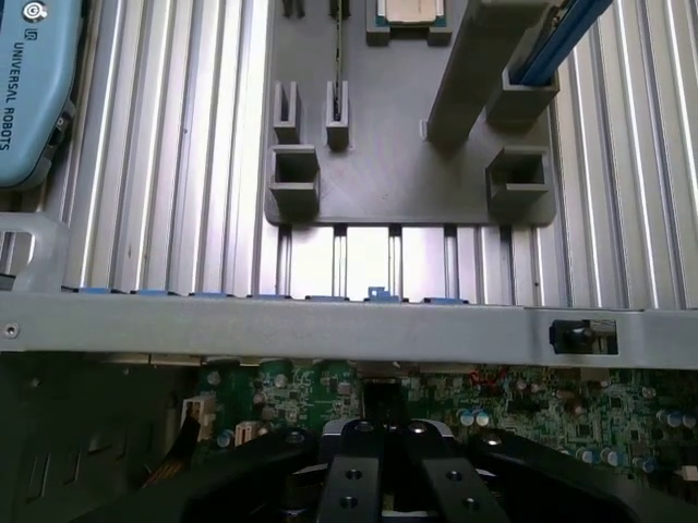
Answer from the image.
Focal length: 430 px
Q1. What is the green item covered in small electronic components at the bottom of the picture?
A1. A circuit board

Q2. Measure how far the point at (199, 278) and the motherboard at pixel (524, 402) are from each other. Reply in plain English.
A2. Straight-line distance, the point at (199, 278) to the motherboard at pixel (524, 402): 22.7 cm.

Q3. Could you work out the distance between the point at (659, 296) and the point at (614, 114)? Use a full sentence.
A3. Measured point to point, the point at (659, 296) and the point at (614, 114) are 14.1 cm apart.

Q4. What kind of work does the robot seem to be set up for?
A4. Assembling or servicing computer hardware

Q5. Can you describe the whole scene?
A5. A wrist-mounted camera looks down past a dark gripper at a green circuit board inside a metal chassis. Beyond the chassis edge is a ridged metal surface holding a grey fixture with slots and parts in it. Part of a light blue robot arm shows at the top left.

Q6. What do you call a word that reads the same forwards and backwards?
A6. It is called a palindrome.

